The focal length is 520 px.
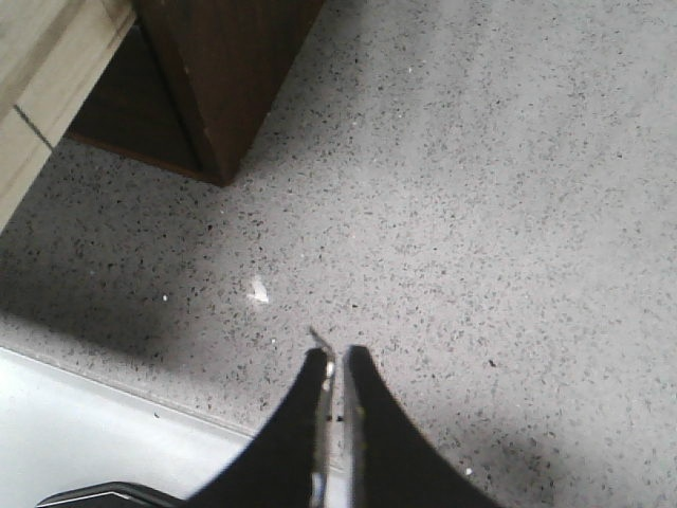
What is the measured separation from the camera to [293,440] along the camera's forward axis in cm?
7.8

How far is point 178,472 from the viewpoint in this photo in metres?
0.237

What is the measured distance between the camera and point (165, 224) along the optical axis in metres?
0.287

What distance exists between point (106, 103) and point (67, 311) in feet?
0.351

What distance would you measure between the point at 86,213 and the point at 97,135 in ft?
0.142

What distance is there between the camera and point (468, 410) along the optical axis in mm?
248

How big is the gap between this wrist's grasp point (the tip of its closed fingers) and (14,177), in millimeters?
120

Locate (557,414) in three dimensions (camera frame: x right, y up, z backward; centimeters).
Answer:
(10.2, -8.1, -24.8)

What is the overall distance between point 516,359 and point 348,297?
89 millimetres

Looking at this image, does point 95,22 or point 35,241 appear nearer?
point 95,22

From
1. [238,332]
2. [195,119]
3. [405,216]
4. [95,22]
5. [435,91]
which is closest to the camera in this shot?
[95,22]

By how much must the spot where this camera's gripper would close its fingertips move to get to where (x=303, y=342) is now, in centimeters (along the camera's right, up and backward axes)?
(-2.1, -1.8, -14.4)

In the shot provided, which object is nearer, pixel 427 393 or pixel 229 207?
pixel 427 393

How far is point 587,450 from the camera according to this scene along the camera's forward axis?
0.242 m

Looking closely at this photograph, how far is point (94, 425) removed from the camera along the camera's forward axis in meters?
0.244

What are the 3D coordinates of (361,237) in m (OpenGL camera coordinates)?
(0.010, 0.003, -0.285)

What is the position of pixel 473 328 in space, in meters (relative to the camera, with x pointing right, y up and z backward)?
(0.067, -0.044, -0.265)

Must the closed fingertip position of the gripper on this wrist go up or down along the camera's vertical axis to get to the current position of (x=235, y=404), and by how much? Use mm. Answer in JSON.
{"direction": "down", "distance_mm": 46}

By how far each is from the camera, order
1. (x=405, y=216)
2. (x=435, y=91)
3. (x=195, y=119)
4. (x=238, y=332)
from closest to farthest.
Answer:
(x=195, y=119) → (x=238, y=332) → (x=405, y=216) → (x=435, y=91)

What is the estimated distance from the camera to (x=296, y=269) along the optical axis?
277mm

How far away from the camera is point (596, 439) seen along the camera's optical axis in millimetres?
244

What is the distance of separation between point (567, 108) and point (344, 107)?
138 millimetres

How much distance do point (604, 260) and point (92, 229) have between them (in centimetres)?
27.9

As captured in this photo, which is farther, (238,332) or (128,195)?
(128,195)

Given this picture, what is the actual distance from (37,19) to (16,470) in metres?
0.197

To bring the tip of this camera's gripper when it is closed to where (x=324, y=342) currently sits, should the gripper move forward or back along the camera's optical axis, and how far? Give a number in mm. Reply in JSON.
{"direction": "forward", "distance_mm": 140}

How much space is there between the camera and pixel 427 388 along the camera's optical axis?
252 millimetres
